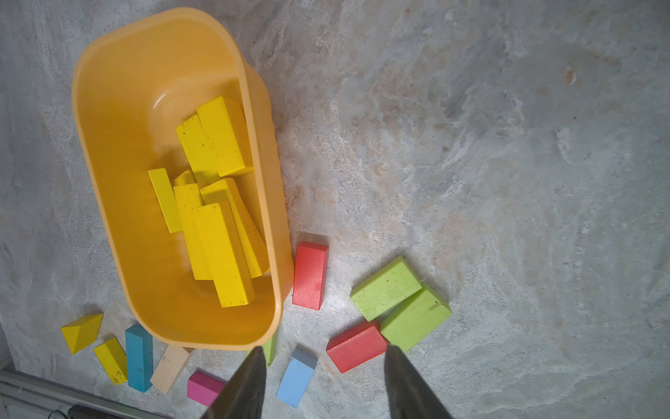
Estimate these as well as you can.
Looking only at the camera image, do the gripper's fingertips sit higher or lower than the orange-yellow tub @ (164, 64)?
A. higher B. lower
B.

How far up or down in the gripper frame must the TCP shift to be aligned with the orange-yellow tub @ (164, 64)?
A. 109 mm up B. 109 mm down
A.

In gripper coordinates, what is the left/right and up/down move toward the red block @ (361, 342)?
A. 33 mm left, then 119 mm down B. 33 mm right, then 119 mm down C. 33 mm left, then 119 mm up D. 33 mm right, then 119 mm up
B.

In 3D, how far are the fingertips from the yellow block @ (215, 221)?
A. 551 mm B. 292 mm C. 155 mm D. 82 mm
C.

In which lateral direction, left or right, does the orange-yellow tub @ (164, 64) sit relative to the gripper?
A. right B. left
B.

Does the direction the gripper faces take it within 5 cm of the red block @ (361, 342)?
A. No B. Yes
A.

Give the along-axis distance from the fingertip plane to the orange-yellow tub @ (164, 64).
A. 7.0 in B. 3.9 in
A.

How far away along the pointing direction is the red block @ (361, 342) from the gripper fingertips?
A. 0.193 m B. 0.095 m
B.

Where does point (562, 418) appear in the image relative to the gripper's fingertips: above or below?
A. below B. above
A.

